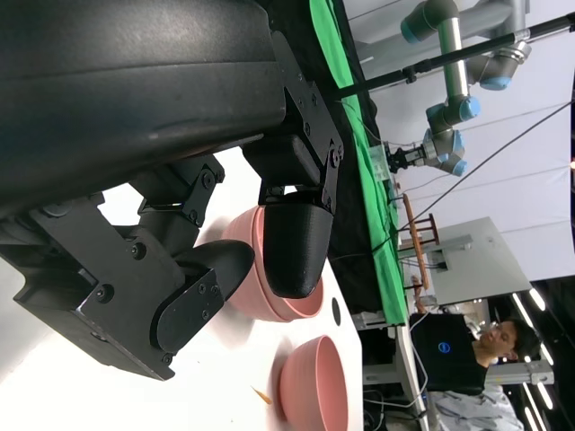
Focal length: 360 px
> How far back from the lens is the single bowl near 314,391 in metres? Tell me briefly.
I'd say 0.37 m.
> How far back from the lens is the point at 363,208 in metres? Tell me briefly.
I'd say 1.09 m.
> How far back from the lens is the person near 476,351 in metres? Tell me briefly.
I'd say 1.80 m.
